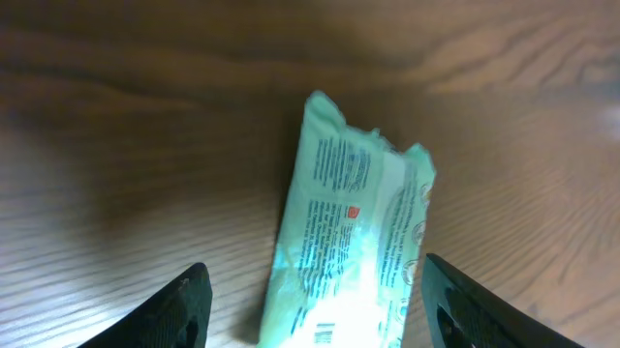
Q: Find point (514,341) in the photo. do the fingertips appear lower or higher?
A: In the photo, the fingertips appear higher than point (514,341).
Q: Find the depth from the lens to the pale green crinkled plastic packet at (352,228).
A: Relative to the camera, the pale green crinkled plastic packet at (352,228) sits at a depth of 5.4 in.
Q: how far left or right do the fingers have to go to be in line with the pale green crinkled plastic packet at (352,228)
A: Lining my fingers up with the pale green crinkled plastic packet at (352,228) takes a sideways move of 0.8 in right.
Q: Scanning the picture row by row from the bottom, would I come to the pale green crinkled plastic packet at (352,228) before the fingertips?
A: No.
